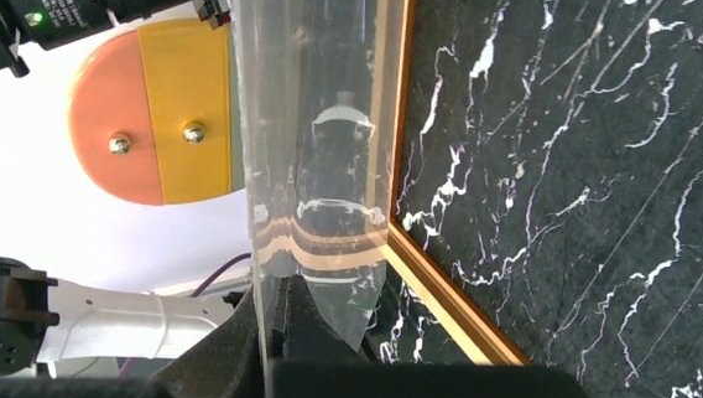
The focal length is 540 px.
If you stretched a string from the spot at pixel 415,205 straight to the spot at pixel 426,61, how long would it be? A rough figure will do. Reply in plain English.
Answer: The Euclidean distance from the spot at pixel 415,205 to the spot at pixel 426,61 measures 113 millimetres.
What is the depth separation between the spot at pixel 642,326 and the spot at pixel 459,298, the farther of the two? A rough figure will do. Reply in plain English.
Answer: Behind the spot at pixel 642,326, at a greater camera distance, sits the spot at pixel 459,298, by 130 millimetres.
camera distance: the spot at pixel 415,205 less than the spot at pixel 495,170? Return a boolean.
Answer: false
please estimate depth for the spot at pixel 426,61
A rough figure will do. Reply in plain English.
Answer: The distance between the lens and the spot at pixel 426,61 is 379 millimetres.
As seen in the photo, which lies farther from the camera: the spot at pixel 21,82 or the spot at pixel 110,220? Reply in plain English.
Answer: Given the spot at pixel 21,82 and the spot at pixel 110,220, the farther one from the lens is the spot at pixel 110,220.
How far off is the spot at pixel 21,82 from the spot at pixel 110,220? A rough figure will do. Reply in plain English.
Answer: The spot at pixel 110,220 and the spot at pixel 21,82 are 251 millimetres apart.
